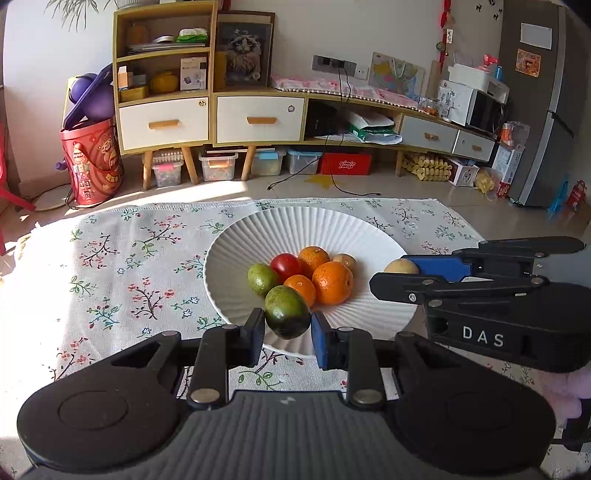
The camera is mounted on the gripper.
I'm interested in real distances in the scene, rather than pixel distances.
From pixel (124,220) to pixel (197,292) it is 16 centimeters.
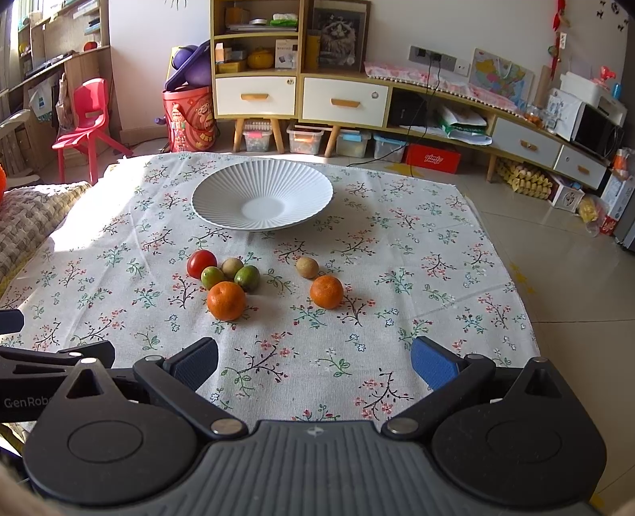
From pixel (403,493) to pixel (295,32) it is 134 centimeters.
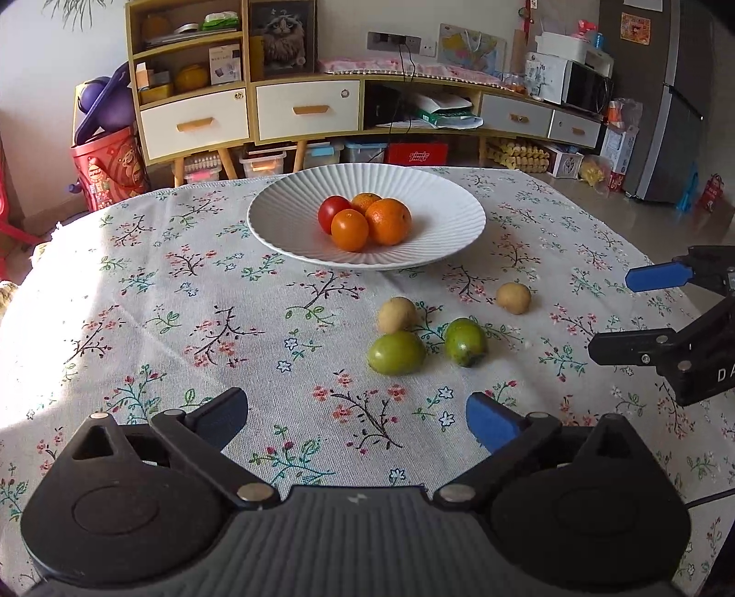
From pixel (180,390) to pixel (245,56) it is 108 centimeters.
